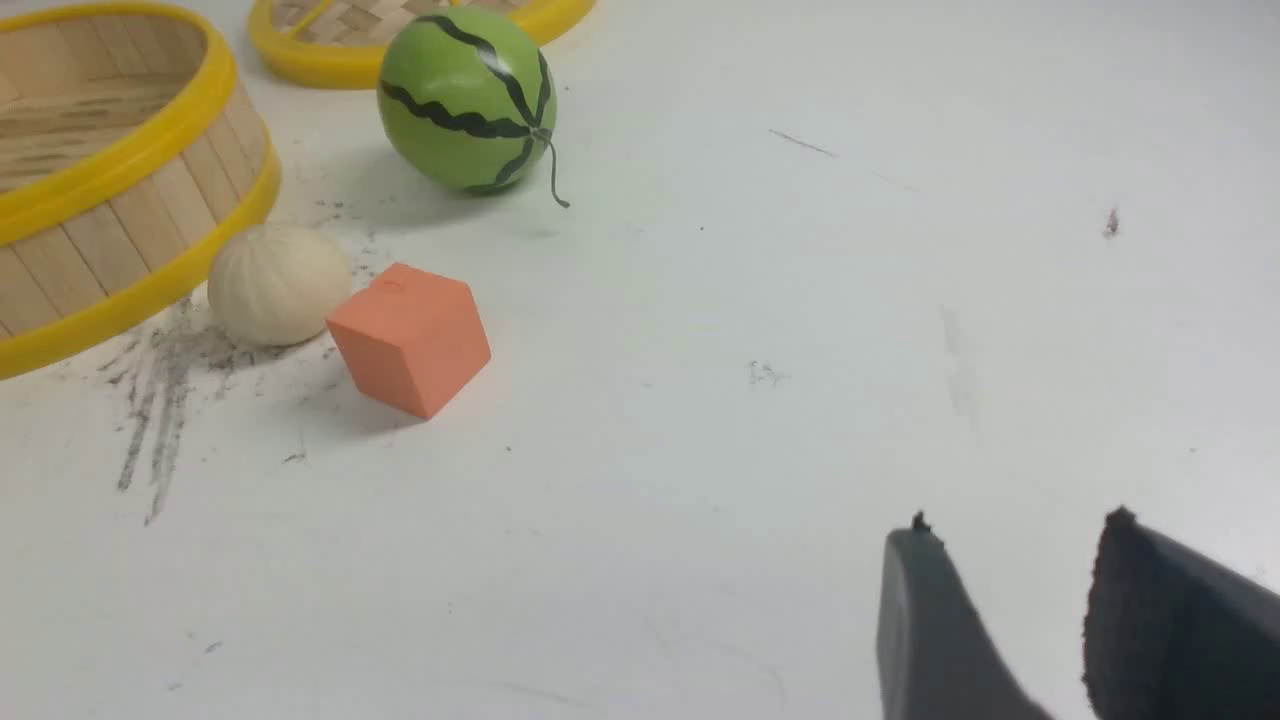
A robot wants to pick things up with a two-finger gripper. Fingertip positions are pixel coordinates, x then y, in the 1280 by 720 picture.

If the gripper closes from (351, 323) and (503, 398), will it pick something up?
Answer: Yes

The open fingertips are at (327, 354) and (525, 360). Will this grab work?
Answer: Yes

